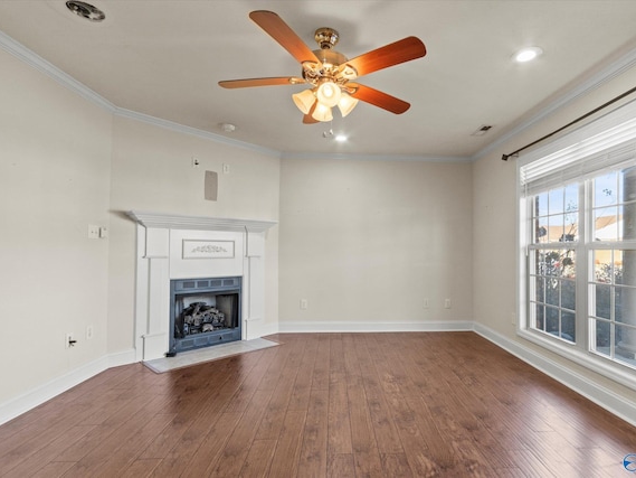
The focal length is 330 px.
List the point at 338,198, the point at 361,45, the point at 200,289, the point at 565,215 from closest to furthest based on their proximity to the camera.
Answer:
the point at 361,45 < the point at 565,215 < the point at 200,289 < the point at 338,198

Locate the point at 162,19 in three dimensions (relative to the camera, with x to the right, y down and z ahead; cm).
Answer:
(-97, -137, 209)

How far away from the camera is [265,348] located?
156 inches

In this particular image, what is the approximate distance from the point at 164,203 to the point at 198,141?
864 millimetres

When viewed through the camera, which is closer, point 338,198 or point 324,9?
point 324,9

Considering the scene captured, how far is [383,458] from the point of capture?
1.87 meters

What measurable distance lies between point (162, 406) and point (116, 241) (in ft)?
5.80

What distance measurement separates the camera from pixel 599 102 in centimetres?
249

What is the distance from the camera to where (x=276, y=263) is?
4.73 m

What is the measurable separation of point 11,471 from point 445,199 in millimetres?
5002

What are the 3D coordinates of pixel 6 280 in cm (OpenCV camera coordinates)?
(-215, 28, 236)

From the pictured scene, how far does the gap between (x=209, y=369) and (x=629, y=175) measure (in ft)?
13.1

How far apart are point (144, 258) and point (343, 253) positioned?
8.33 feet

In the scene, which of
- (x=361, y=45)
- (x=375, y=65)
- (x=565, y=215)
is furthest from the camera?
(x=565, y=215)

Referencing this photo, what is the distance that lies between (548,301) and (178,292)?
401 centimetres

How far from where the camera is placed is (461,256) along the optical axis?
15.6 ft

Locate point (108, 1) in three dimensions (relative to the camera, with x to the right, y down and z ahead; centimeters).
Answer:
(-122, -139, 196)

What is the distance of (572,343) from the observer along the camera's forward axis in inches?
112

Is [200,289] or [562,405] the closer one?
[562,405]

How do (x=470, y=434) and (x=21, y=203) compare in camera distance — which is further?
(x=21, y=203)

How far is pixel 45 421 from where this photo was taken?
7.80 ft

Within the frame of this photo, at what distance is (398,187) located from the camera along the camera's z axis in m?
4.83

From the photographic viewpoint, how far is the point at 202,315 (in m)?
4.14
